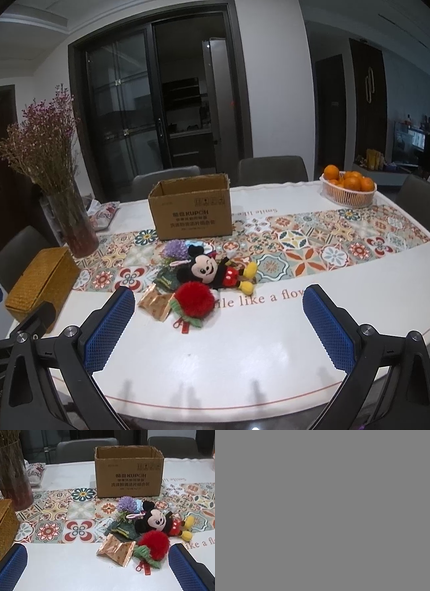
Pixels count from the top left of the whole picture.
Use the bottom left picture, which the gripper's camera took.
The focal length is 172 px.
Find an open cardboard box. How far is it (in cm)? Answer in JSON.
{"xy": [129, 472], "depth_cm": 56.3}
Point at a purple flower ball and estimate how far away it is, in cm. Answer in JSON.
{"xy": [128, 503], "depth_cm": 46.7}
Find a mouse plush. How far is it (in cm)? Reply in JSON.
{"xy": [158, 523], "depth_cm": 41.7}
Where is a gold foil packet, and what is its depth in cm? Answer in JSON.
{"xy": [116, 552], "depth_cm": 38.1}
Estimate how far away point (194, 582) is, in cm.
7.2
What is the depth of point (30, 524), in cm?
52.4
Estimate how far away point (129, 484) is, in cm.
58.8
